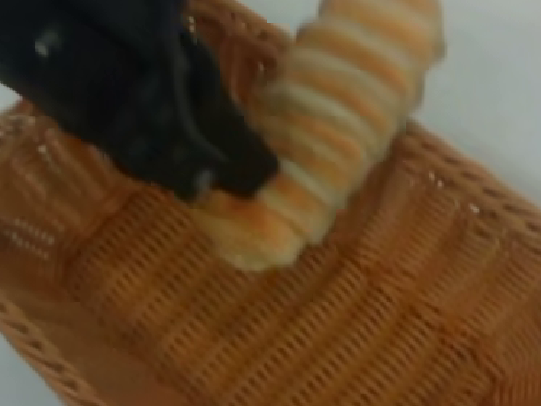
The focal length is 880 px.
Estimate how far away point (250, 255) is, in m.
0.385
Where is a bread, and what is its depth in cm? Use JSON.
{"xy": [319, 113], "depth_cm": 37.0}
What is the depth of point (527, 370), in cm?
42.3
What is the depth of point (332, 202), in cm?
37.7
